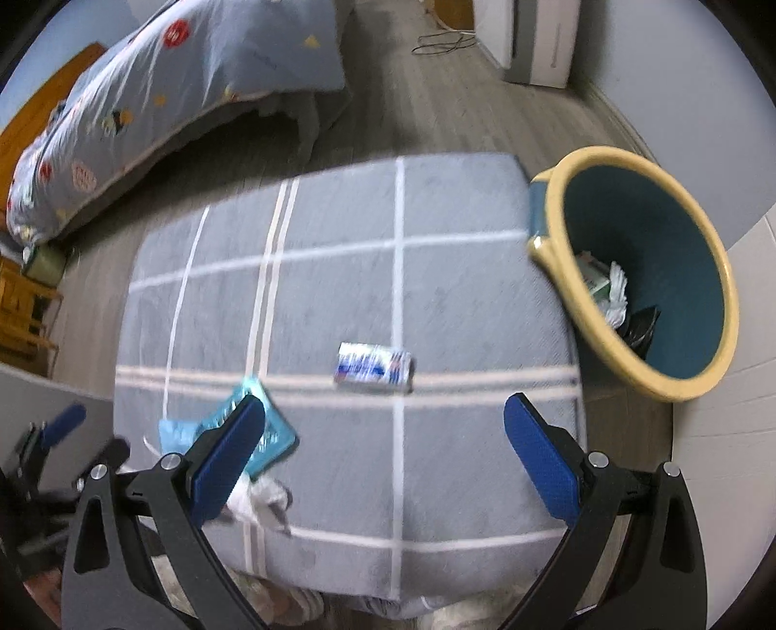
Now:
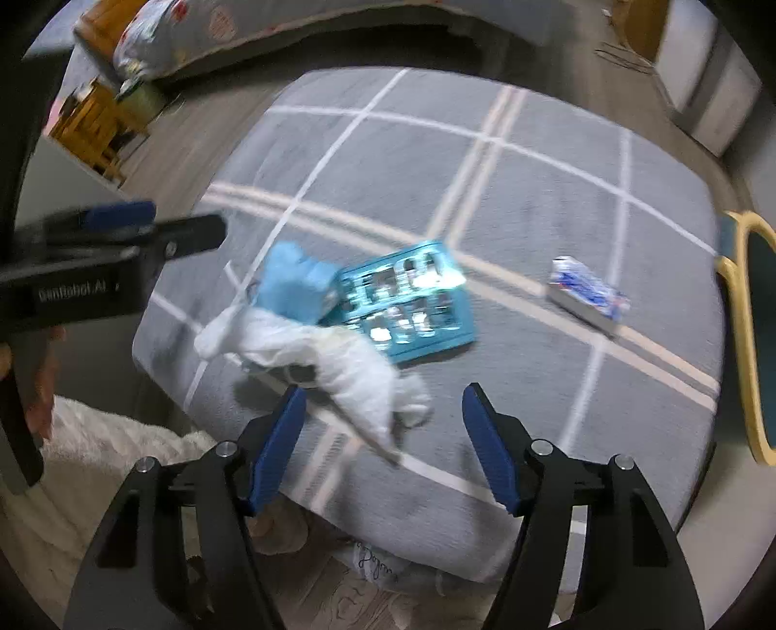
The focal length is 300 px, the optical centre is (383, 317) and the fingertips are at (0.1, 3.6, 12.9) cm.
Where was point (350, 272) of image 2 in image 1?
[210, 420]
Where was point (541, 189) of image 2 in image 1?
[319, 286]
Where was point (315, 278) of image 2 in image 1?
[185, 438]
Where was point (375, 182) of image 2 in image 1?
[207, 338]
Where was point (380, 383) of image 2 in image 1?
[241, 492]
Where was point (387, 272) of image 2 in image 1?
[228, 412]
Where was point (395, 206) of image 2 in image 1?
[222, 354]
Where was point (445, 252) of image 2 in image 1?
[258, 382]
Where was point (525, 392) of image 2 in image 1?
[349, 463]
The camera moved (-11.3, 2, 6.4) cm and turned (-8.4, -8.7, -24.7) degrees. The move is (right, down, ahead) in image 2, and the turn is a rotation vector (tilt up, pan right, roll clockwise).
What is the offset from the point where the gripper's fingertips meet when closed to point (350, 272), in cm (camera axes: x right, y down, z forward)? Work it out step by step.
Same point in image 1: (210, 420)
Lens distortion: too large to triangulate
Depth by eye ≈ 18.5 cm
Right of the camera = (x − centre x) × depth / focal length = (350 − 383) × 18.5 / 300 = -2.0 cm
Down from the camera = (y − centre y) × depth / focal length = (272 − 317) × 18.5 / 300 = -2.8 cm
Offset = (right, down, depth) − fingertips = (-2.0, -2.8, 18.5) − (0.1, 3.6, 12.9) = (-2.1, -6.4, 5.6) cm
Between the fingers? no
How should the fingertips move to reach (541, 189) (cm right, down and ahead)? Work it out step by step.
Same point in image 1: (319, 286)
Lens distortion: too large to triangulate
Depth by eye ≈ 18.6 cm
Right of the camera ≈ 11.8 cm
Down from the camera ≈ -9.5 cm
Offset = (right, down, depth) − fingertips = (11.8, -9.5, 18.6) − (0.1, 3.6, 12.9) = (11.7, -13.1, 5.7) cm
Between the fingers? no
